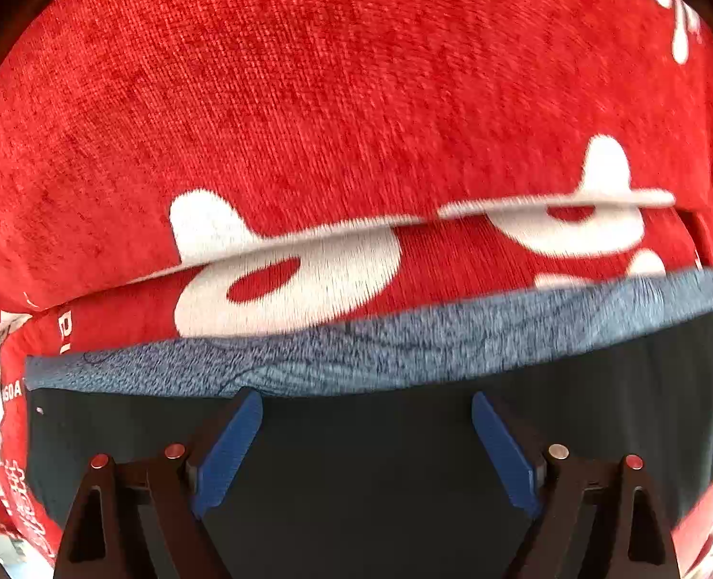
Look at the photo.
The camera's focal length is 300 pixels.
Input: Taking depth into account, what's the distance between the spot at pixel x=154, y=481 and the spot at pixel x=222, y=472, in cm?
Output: 2.2 centimetres
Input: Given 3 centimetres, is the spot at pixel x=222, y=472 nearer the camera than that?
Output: no
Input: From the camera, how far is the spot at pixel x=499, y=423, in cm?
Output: 7.5 centimetres
